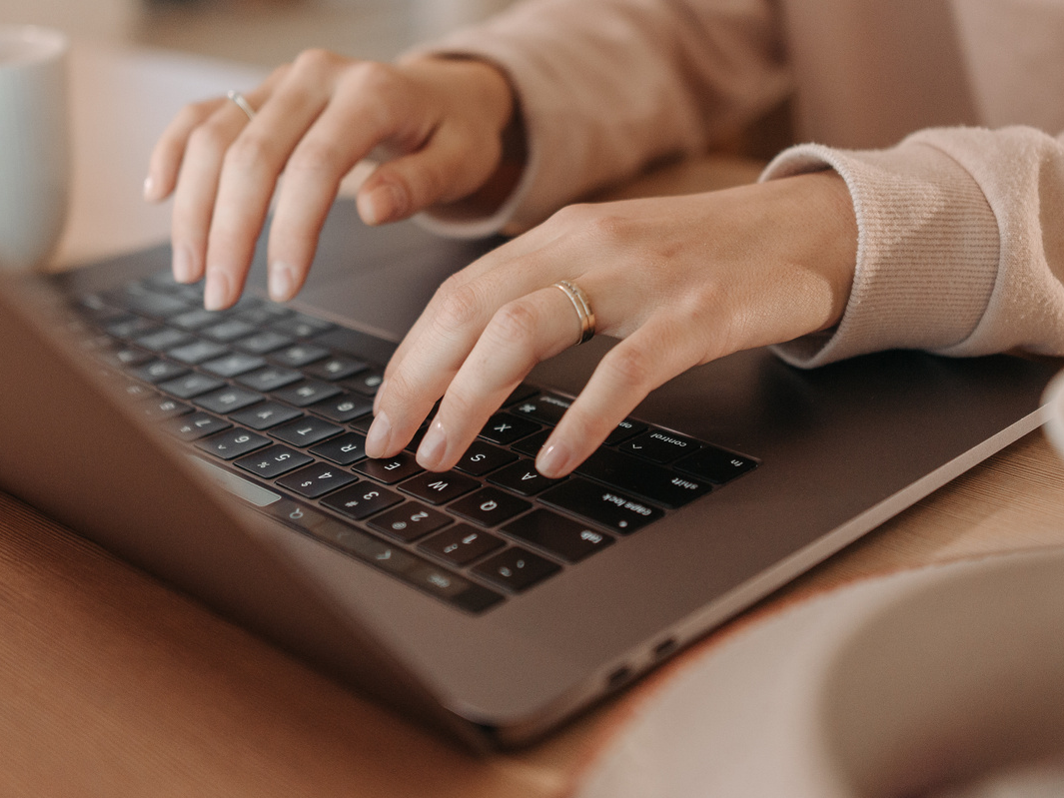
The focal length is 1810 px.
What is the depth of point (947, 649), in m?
0.404
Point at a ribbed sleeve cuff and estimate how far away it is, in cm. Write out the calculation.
Location: (904, 250)
Endpoints: (902, 143), (904, 347)
Size in pixels = √((904 − 902)² + (347 − 143)²) = 204 px
Physical size ≈ 7.4 cm
Distance = focal length × physical size / size in pixels = 1810 × 7.4 / 204 = 65.7 cm
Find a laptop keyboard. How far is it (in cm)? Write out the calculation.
Location: (383, 505)
Endpoints: (80, 327), (637, 532)
Size in pixels = √((637 − 80)² + (532 − 327)²) = 594 px
Physical size ≈ 19.8 cm
Distance = focal length × physical size / size in pixels = 1810 × 19.8 / 594 = 60.3 cm
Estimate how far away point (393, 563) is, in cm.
53.8
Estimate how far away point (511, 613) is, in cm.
50.9
